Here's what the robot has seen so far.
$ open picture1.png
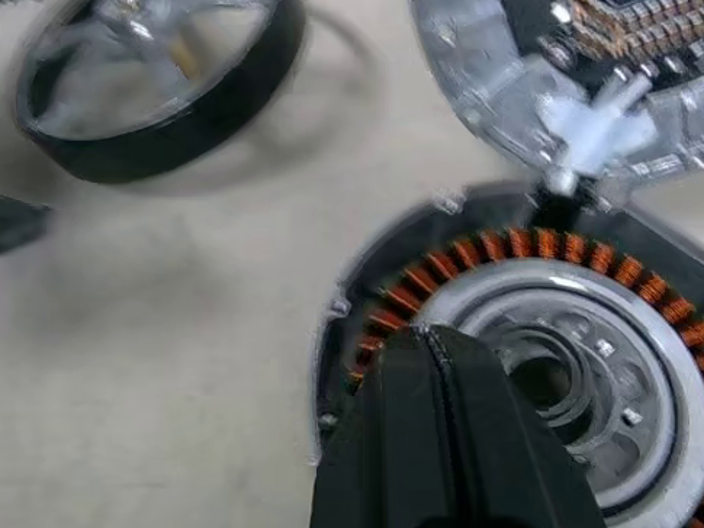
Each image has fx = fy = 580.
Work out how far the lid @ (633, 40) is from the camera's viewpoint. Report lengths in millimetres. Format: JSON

{"answer_mm": 112}

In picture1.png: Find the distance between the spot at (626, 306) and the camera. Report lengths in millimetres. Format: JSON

{"answer_mm": 113}

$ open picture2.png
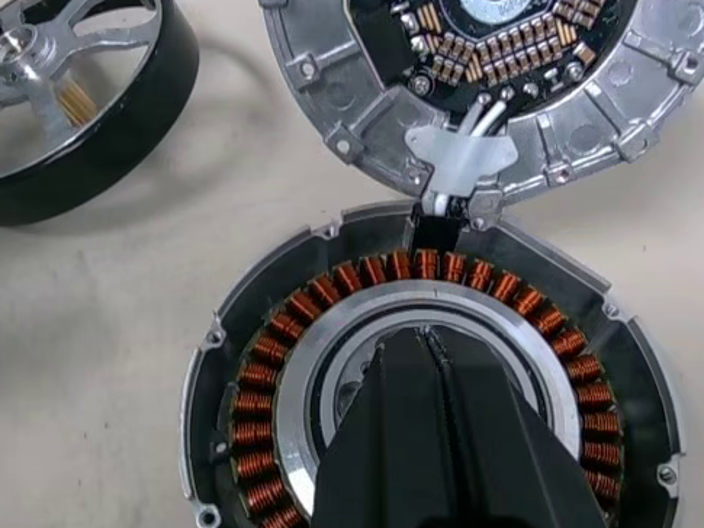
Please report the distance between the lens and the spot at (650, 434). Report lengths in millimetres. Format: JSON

{"answer_mm": 107}

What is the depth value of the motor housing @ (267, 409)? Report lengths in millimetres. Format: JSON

{"answer_mm": 111}

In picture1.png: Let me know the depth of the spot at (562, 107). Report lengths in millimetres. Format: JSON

{"answer_mm": 115}

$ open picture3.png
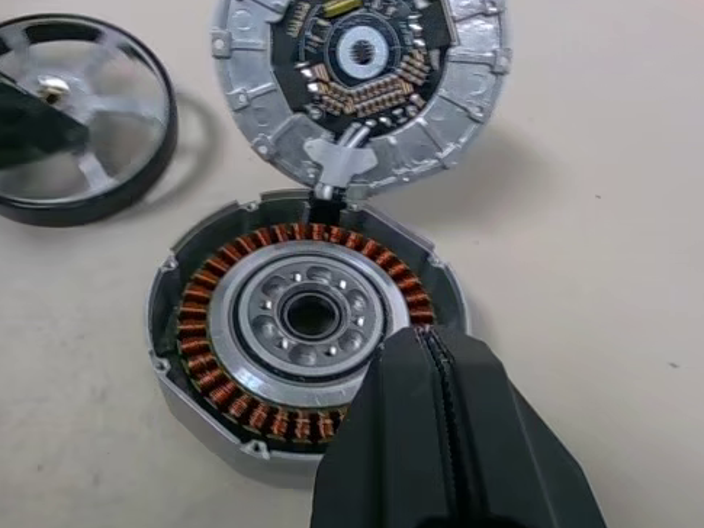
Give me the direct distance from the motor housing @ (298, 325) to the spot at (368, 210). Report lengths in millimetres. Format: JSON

{"answer_mm": 47}

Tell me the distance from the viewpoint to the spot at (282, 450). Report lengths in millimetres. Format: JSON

{"answer_mm": 147}

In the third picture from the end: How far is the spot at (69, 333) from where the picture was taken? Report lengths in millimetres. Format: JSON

{"answer_mm": 136}

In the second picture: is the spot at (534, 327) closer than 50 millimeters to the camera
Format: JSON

{"answer": false}

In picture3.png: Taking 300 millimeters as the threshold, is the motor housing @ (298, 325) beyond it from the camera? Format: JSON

{"answer": false}

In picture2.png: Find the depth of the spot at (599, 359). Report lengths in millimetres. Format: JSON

{"answer_mm": 119}

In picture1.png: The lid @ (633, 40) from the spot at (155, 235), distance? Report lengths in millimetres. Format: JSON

{"answer_mm": 119}

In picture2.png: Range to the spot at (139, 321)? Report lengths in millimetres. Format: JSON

{"answer_mm": 143}

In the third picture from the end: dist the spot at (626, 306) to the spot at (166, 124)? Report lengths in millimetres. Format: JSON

{"answer_mm": 106}

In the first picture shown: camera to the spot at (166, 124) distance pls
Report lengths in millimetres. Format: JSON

{"answer_mm": 130}

